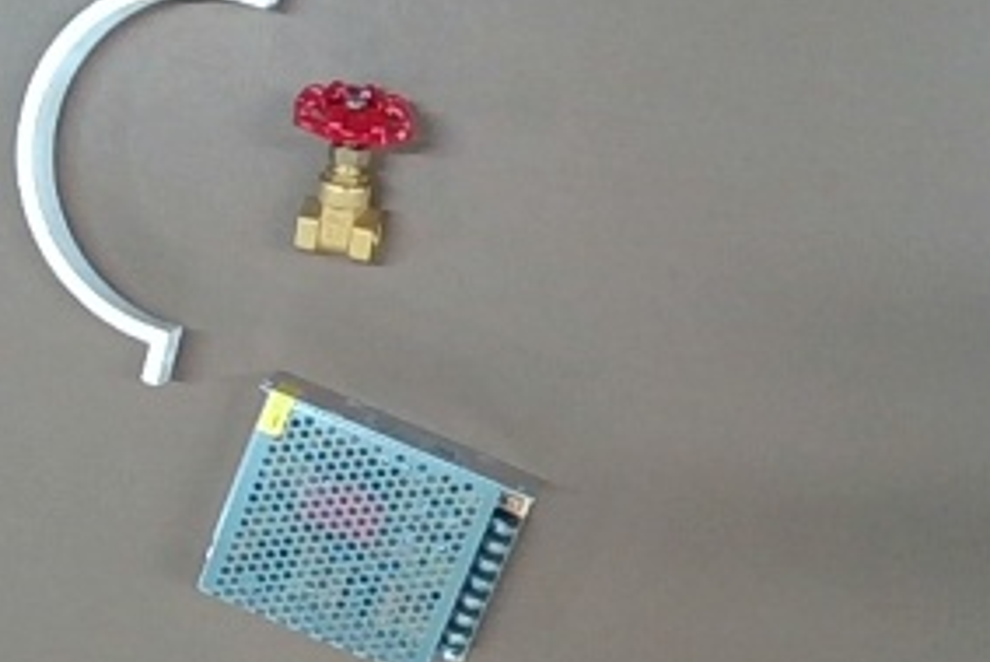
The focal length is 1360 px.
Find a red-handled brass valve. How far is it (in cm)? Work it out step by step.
Pixel: (362, 120)
Endpoints: (355, 85), (355, 257)
Apparent span = 257 - 85 = 172 px
Real span ~ 7.3 cm
Distance from the camera = focal length * real span / apparent span = 1360 * 7.3 / 172 = 57.7 cm
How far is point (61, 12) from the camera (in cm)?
60.4
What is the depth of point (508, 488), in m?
0.591
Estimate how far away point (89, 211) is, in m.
0.619
